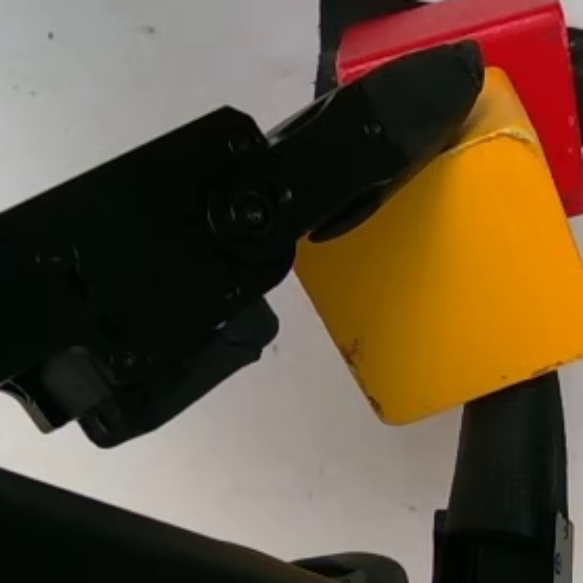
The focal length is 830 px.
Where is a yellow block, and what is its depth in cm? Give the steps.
Position in the image: (456, 296)
Edges: (315, 305), (559, 203)
Apparent size = √((559 - 315)² + (305 - 203)²) = 264 px
Physical size ≈ 4.3 cm
Depth = focal length × physical size / apparent size = 830 × 4.3 / 264 = 13.5 cm
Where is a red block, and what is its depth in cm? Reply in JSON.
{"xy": [514, 19], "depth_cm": 16.7}
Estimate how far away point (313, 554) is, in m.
0.311
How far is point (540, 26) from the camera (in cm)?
16.6
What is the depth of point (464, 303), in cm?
13.6
